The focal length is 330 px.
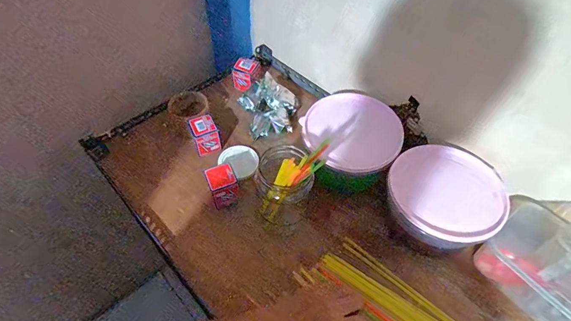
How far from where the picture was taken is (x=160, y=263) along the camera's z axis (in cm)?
59.9

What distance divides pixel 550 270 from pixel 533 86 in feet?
0.885

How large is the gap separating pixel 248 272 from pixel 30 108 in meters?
0.454

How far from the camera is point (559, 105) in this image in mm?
490

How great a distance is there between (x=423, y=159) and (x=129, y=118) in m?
0.652

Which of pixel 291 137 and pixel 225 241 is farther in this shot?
pixel 291 137

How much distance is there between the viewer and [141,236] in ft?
2.015

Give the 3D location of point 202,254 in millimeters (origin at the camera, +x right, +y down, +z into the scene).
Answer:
(-153, 173, 610)

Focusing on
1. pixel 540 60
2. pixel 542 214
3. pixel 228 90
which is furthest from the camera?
pixel 228 90

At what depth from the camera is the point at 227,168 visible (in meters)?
0.633

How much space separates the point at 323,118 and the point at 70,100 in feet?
1.569

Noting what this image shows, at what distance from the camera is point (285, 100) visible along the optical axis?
0.781 metres

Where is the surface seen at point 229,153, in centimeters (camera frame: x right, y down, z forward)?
(-12.3, -1.6, 72.8)

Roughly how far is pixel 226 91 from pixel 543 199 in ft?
2.295

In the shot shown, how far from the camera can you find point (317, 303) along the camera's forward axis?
1.787ft

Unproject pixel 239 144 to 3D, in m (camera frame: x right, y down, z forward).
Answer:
(-0.103, -0.035, 0.738)

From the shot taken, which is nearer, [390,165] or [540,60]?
[540,60]

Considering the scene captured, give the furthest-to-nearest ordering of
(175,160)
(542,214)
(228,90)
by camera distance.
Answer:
(228,90), (175,160), (542,214)

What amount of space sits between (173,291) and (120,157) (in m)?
0.302

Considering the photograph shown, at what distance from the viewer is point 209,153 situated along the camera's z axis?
72.1 cm

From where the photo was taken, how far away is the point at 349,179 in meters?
0.615

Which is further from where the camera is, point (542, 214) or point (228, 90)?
point (228, 90)

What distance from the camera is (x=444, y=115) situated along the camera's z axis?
2.089 feet
